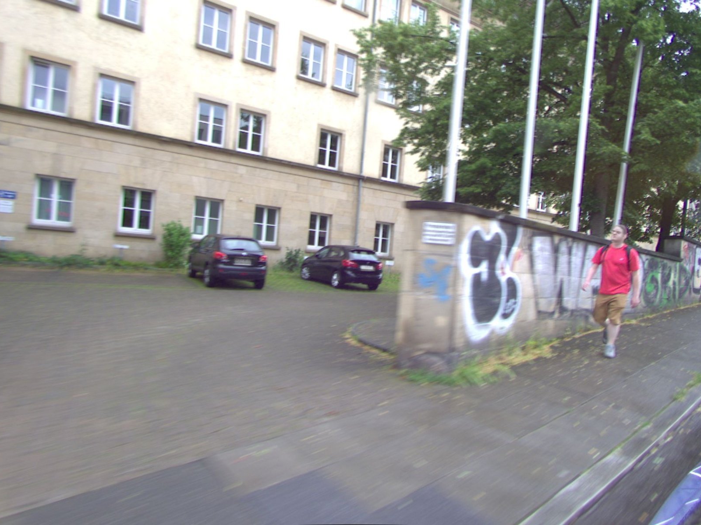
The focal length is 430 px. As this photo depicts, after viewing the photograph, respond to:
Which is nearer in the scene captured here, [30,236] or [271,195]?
[30,236]

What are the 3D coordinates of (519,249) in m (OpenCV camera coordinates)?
(2.22, -0.16, 5.67)

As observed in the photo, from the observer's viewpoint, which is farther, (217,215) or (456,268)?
(217,215)

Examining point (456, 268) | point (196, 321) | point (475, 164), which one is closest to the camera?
point (456, 268)

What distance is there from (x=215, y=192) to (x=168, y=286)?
22.3ft

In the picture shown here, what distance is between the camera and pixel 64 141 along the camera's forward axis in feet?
51.0

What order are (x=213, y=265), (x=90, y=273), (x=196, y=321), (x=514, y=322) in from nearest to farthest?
1. (x=514, y=322)
2. (x=196, y=321)
3. (x=213, y=265)
4. (x=90, y=273)

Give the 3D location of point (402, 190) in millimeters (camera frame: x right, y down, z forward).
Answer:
(2764, -3668, 22850)

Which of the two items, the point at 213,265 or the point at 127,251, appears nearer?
the point at 213,265

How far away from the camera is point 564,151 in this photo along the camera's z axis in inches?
432

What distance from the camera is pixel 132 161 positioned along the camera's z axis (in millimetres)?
16648

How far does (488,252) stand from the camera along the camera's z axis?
17.2 ft

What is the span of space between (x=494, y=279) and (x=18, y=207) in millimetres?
16497

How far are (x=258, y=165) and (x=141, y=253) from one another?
19.3 ft

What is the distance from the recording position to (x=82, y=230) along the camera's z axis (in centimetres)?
1597

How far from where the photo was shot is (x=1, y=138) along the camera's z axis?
14682mm

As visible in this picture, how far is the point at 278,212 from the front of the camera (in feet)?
65.4

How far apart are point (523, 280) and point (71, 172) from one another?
1619 centimetres

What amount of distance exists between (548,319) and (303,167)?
1542 cm

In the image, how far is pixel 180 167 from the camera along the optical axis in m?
17.5

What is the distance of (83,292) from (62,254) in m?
7.45

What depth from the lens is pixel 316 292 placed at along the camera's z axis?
45.3 ft

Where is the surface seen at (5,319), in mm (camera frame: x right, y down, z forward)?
(-5139, 819, 6552)
